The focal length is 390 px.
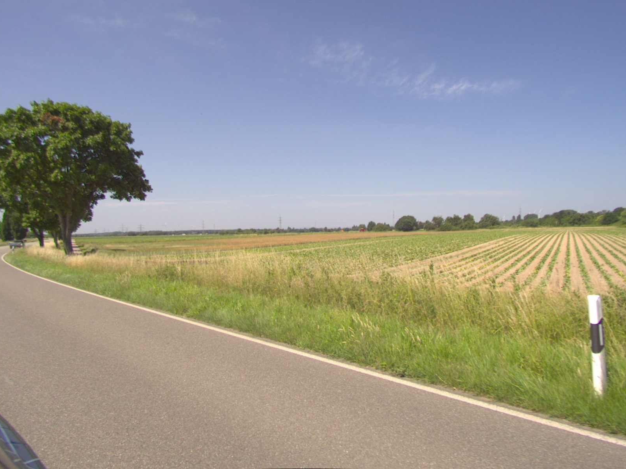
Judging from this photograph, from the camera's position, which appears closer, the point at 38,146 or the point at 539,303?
the point at 539,303

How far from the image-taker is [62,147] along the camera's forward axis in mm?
22773

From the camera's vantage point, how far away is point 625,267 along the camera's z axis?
24360 millimetres

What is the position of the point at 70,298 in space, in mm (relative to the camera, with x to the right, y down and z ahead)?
(-6378, 1628, 10187)

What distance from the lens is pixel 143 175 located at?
96.6 ft

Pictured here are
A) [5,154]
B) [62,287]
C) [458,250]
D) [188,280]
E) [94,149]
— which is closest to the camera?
[188,280]

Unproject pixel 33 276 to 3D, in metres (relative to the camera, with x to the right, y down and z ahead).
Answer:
(-12.02, 1.77, 16.64)

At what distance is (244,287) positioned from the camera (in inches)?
357

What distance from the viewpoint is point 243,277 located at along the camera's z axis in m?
9.40

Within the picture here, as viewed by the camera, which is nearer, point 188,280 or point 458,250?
point 188,280

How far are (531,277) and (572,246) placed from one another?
3229 centimetres

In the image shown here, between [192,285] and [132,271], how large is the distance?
6830mm

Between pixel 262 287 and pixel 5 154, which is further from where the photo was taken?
pixel 5 154

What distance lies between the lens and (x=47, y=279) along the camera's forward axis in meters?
15.6

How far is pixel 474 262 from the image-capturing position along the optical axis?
30256mm

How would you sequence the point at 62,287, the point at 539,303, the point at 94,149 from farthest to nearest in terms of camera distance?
the point at 94,149, the point at 62,287, the point at 539,303

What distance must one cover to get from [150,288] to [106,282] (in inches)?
118

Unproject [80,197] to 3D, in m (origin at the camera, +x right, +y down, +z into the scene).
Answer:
(-17.99, -2.79, 29.92)

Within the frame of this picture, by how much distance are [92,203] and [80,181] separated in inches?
80.8

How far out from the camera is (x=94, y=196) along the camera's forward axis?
2720 centimetres

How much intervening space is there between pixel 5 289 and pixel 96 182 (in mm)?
14603

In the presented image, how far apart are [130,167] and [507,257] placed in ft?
100

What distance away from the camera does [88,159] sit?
29.1 metres
